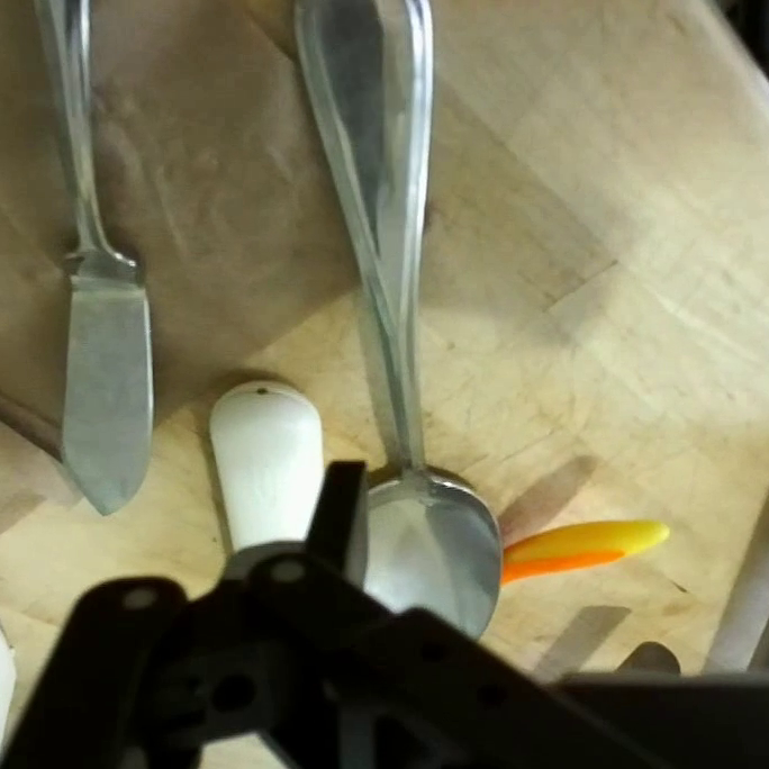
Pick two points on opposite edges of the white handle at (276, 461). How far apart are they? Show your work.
True span ≈ 3.0 cm
Edges: (215, 471), (322, 454)
Apparent span = √((322 - 215)² + (471 - 454)²) = 108 px
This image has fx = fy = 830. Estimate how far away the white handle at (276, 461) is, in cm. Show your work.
Depth = focal length · true span / apparent span = 830 · 3.0 / 108 = 23.1 cm
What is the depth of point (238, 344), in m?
0.212
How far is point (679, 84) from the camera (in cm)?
16.4
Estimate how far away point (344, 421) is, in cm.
23.5
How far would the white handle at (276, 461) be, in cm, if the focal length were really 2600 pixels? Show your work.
Depth = focal length · true span / apparent span = 2600 · 3.0 / 108 = 72.2 cm
